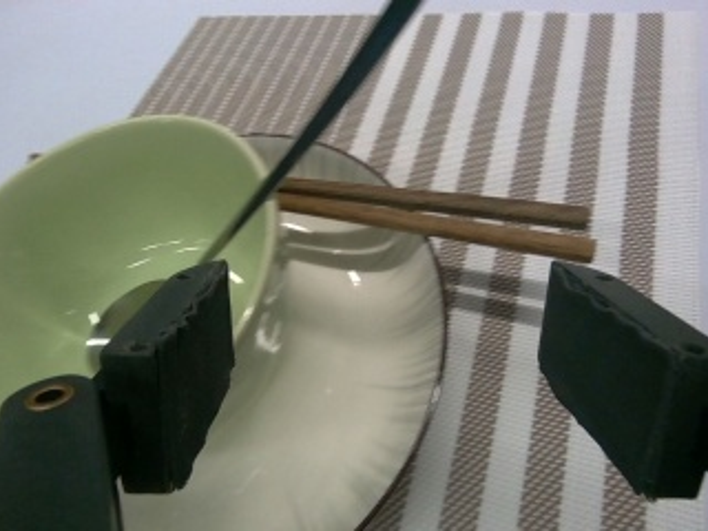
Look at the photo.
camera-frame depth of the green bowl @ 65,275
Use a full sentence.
The distance between the lens and the green bowl @ 65,275 is 18.5 cm.

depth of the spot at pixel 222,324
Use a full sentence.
The distance between the lens and the spot at pixel 222,324 is 8.8 cm.

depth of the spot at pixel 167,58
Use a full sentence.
The distance between the lens and the spot at pixel 167,58 is 32.0 cm.

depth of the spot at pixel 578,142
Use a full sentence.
The distance between the lens and the spot at pixel 578,142 is 21.6 cm.

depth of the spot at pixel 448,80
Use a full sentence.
The distance between the lens and the spot at pixel 448,80 is 25.3 cm.

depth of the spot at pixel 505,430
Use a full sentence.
The distance between the lens and the spot at pixel 505,430 is 16.2 cm.

